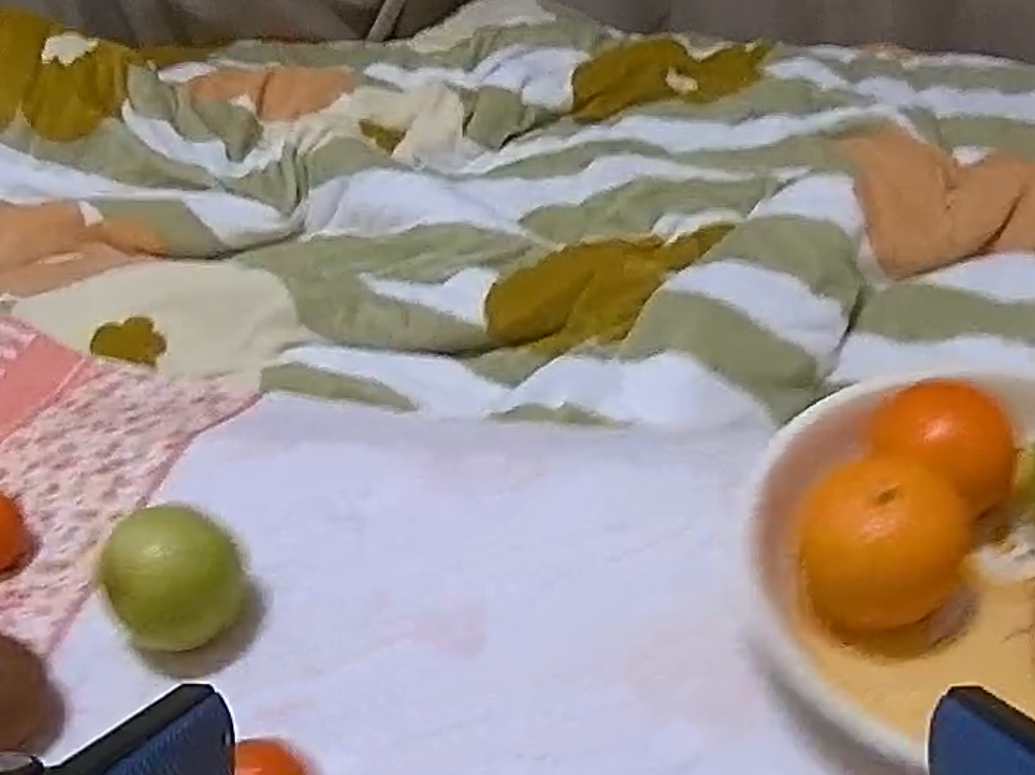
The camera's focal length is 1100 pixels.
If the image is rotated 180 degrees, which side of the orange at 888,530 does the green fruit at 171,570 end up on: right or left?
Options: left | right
right
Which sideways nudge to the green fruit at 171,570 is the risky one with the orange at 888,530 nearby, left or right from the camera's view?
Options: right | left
right
